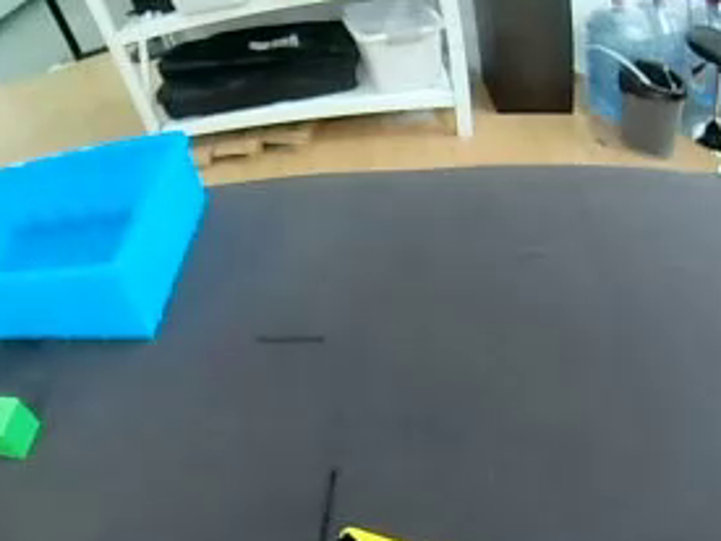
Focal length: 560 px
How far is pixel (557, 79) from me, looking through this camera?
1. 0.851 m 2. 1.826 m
2
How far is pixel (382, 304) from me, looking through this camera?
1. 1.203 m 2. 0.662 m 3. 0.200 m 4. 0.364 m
4
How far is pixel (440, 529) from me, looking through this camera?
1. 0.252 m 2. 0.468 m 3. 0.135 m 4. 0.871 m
1
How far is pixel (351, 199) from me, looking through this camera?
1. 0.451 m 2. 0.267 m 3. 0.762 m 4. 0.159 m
1
